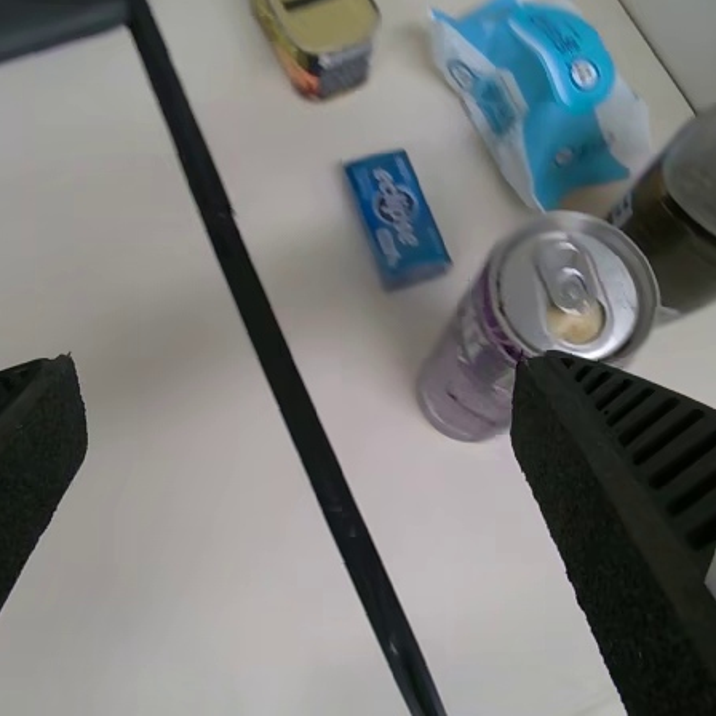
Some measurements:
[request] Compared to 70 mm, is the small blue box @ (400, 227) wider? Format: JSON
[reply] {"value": false}
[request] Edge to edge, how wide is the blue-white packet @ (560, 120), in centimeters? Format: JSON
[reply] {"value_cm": 8.4}
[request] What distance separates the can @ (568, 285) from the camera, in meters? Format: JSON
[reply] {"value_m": 0.204}
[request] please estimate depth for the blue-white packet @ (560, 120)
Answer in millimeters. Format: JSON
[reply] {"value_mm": 336}
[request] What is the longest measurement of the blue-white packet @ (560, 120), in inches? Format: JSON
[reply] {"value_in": 5.1}
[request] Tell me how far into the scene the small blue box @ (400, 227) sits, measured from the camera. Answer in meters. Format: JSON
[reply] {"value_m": 0.353}
